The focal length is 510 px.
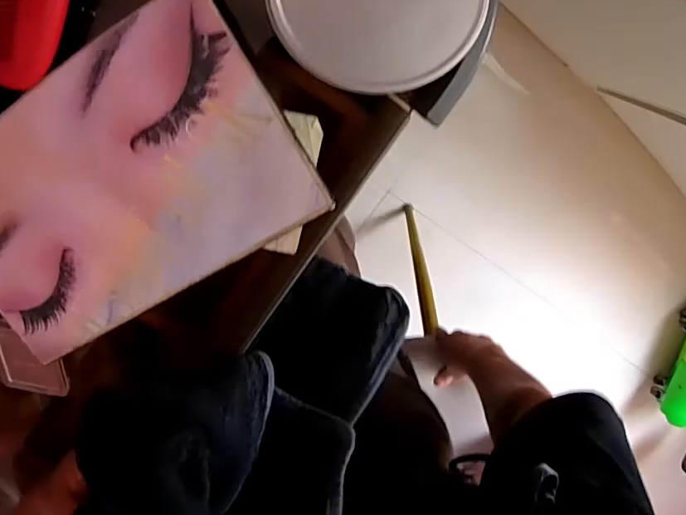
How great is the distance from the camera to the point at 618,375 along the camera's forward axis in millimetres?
1438

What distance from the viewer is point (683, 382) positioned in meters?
1.255

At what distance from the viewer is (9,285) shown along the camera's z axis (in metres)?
0.212

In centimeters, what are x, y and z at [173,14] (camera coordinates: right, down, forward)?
(-6.5, -9.1, 17.2)

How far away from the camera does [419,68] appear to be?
18.1cm

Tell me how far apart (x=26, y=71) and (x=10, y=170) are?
0.148 feet

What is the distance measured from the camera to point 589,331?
4.493 feet

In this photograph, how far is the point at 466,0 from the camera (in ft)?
0.551

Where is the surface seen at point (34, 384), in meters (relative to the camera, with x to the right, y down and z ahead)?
(-0.180, 0.079, 0.257)

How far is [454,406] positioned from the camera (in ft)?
2.507

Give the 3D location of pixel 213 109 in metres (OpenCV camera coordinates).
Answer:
(-0.051, -0.057, 0.190)

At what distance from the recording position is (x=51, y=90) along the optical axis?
178mm

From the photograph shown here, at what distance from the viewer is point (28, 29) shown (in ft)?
0.531
